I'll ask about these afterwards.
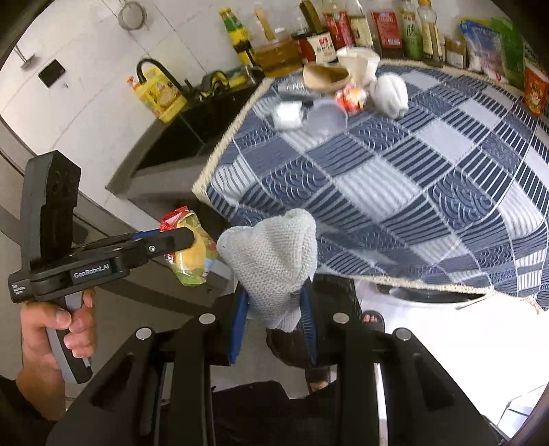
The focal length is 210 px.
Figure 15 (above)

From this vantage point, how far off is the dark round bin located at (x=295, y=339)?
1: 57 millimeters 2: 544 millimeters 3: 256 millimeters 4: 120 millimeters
2
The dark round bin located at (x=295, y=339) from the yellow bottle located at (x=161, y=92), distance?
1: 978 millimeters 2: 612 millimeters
1
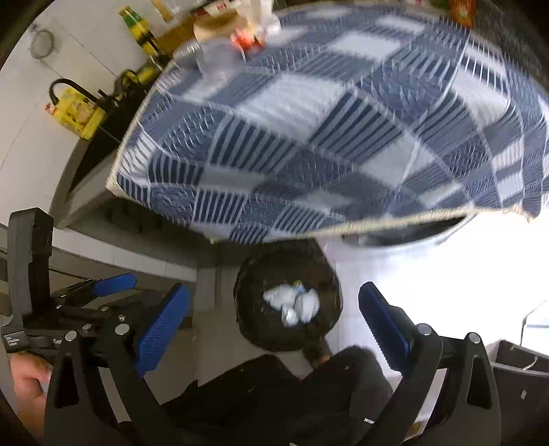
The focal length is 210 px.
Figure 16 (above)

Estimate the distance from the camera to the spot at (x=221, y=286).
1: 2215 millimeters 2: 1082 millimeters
2
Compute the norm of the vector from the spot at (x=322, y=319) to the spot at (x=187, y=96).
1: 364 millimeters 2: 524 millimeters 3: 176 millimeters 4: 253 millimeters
2
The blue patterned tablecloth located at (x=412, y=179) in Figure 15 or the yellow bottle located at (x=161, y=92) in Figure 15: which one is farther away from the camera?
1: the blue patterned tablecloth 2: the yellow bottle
2
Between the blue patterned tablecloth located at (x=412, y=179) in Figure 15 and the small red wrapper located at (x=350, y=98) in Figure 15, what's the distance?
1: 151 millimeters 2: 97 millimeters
1
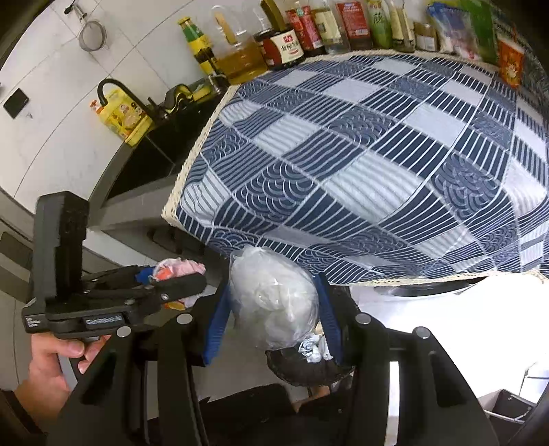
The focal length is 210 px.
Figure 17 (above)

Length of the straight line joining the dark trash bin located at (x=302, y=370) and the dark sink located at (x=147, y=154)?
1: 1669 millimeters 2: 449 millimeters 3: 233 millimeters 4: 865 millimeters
4
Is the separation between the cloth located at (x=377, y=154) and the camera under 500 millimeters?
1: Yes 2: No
1
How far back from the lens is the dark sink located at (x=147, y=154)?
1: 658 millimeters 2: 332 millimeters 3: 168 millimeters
1
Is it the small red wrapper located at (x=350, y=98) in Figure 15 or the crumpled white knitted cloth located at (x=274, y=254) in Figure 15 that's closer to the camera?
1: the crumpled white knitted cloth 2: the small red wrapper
1
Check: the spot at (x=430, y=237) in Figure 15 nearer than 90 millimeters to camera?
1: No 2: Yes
1
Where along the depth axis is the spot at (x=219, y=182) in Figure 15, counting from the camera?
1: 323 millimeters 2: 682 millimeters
1
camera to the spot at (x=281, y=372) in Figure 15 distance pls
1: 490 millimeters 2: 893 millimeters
2
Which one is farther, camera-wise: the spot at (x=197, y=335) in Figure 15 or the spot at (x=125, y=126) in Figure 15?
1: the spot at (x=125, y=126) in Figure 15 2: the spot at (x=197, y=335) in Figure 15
1
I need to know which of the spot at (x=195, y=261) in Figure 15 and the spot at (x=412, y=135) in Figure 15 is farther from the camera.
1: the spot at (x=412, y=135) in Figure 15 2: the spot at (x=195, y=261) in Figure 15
1
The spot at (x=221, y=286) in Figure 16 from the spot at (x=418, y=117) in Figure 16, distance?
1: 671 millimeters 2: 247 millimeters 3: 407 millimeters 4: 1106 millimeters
4
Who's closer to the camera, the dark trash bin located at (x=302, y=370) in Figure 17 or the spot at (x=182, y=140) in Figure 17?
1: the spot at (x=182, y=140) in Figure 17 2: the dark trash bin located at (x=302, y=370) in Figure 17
2
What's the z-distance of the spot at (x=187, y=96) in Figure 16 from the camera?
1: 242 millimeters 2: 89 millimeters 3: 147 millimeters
1
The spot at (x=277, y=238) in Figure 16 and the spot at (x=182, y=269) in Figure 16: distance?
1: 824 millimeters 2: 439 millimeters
1
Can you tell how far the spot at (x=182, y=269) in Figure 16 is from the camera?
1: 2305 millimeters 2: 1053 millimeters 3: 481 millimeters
2
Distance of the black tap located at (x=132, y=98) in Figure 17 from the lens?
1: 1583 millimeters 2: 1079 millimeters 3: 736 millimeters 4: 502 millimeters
4
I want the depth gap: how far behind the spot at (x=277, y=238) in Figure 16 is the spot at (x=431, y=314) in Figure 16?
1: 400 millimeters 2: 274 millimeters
2
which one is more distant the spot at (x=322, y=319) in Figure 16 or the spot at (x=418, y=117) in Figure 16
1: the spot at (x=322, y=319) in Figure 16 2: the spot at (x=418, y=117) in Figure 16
1
